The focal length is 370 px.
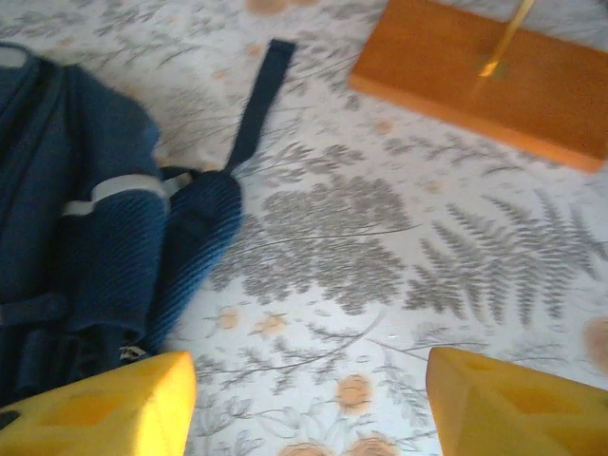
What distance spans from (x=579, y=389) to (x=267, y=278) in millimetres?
204

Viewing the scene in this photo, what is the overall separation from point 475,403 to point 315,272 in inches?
7.50

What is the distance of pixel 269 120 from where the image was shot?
0.31 metres

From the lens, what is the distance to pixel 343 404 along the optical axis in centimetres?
22.6

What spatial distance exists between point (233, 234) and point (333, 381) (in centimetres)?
11.2

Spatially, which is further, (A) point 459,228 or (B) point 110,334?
(A) point 459,228

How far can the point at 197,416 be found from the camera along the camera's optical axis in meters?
0.22

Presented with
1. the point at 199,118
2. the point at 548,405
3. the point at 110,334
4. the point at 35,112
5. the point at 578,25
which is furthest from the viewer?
the point at 578,25

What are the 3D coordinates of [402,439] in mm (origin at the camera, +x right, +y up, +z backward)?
(57, -126, -219)

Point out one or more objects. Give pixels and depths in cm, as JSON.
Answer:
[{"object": "orange board", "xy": [485, 76], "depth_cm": 31.0}]

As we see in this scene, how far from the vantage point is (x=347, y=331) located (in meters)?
0.24

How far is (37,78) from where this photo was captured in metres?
0.24

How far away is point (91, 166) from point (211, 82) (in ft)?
0.48

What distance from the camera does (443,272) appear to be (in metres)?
0.26

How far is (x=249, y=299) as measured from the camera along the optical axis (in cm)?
25.1

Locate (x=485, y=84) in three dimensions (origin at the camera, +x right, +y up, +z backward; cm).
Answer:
(14.9, 12.0, -30.6)

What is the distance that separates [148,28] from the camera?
13.92 inches

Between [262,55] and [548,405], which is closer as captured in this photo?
[548,405]
